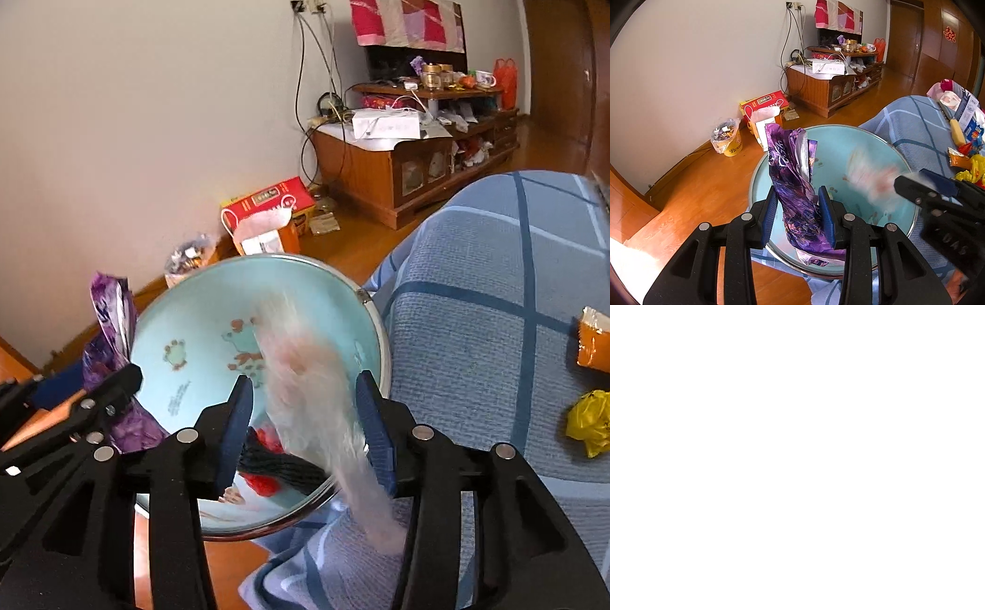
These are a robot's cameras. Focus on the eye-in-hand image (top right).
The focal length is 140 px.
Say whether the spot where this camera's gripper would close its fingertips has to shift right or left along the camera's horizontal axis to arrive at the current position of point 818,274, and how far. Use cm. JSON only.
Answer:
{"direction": "right", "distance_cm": 1.9}

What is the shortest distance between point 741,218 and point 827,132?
0.652 feet

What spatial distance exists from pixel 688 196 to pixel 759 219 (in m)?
1.071

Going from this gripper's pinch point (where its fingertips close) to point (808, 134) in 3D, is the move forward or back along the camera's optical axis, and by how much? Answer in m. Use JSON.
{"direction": "forward", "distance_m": 0.103}

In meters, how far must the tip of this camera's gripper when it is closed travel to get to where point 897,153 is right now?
0.161

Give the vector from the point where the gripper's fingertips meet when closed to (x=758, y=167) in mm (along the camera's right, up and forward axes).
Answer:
(-53, 17, 60)

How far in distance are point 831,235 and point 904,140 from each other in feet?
0.711

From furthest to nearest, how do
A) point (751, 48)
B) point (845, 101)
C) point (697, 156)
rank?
point (845, 101)
point (697, 156)
point (751, 48)

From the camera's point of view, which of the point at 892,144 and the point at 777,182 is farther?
the point at 892,144

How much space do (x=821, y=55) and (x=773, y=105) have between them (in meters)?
0.738

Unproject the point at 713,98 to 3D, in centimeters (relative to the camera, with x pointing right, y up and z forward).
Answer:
(-62.7, 42.1, 89.4)

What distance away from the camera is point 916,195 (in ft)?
0.280

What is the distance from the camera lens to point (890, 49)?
2380mm

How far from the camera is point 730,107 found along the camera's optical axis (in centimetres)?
103.2

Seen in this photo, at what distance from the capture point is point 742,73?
0.936 m

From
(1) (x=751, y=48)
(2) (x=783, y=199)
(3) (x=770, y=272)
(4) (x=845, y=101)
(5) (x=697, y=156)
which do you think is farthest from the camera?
(4) (x=845, y=101)

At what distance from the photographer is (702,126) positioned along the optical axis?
938 millimetres

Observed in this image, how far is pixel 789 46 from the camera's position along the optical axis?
1038mm

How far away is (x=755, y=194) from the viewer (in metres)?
0.169

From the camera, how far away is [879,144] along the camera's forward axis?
0.670ft

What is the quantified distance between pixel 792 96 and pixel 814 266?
141.0cm

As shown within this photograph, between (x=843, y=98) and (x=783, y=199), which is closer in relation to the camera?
(x=783, y=199)

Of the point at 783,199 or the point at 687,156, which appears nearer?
the point at 783,199

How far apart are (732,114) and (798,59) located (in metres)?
0.748

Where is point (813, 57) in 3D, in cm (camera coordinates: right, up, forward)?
(15.5, 96.7, 120.1)

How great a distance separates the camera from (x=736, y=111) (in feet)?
3.591

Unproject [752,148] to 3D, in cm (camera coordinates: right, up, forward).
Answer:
(-33.0, 4.3, 103.2)
